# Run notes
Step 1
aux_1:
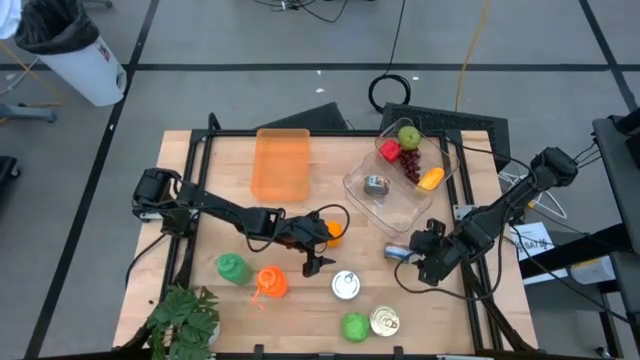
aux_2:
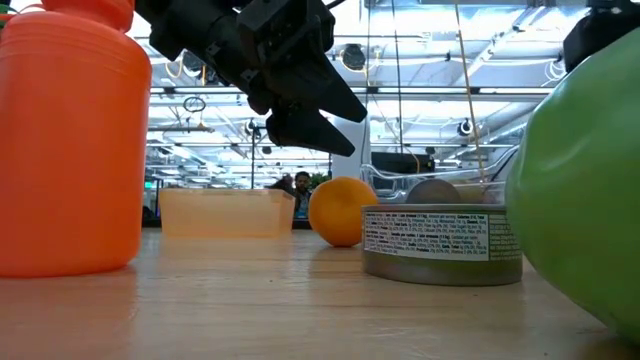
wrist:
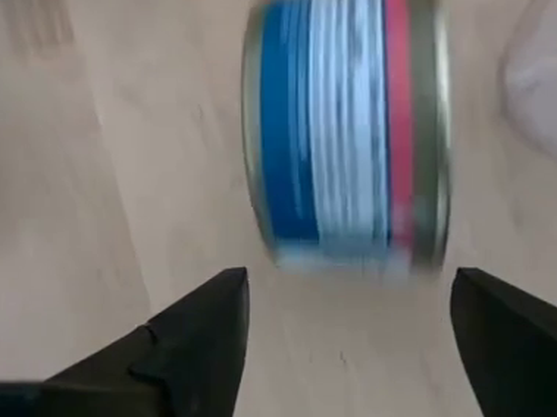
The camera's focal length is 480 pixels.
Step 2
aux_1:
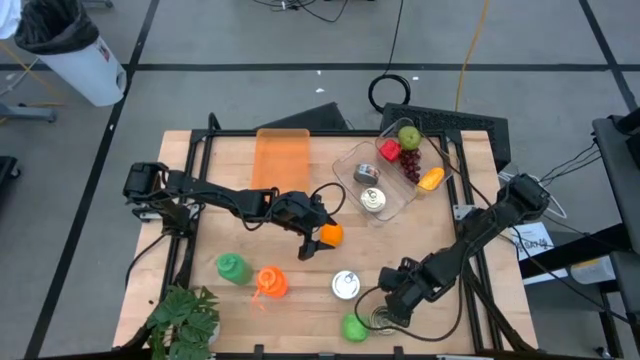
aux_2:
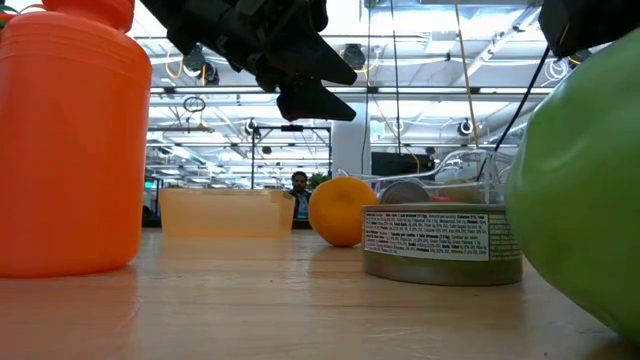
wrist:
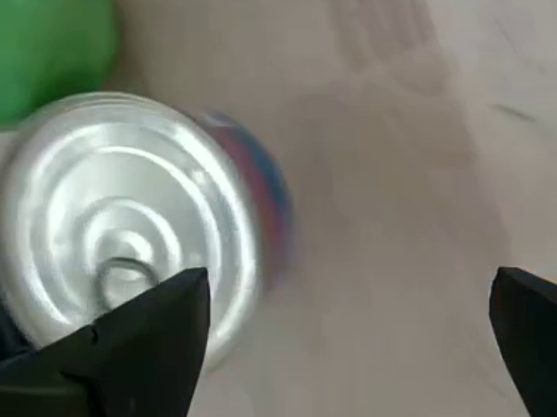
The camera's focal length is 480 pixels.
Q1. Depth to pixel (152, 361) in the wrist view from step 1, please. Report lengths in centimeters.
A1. 6.4 cm

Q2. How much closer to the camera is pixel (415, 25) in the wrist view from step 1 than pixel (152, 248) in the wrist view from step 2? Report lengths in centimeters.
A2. 2.7 cm

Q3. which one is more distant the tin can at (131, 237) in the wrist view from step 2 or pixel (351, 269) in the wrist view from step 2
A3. pixel (351, 269) in the wrist view from step 2

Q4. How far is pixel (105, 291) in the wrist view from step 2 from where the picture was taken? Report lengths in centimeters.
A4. 13.5 cm

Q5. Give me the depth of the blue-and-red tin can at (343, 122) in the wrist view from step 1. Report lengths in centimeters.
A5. 10.0 cm

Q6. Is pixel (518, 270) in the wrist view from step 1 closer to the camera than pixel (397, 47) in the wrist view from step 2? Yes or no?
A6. no

